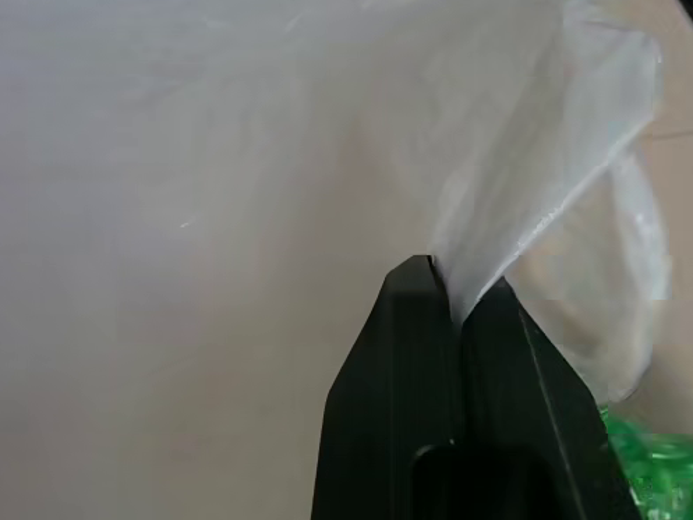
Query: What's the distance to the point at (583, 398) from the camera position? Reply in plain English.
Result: Its depth is about 0.062 m.
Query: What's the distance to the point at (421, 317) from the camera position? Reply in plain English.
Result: Its depth is about 0.070 m.
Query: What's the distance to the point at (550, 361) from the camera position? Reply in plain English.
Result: Its depth is about 0.065 m.
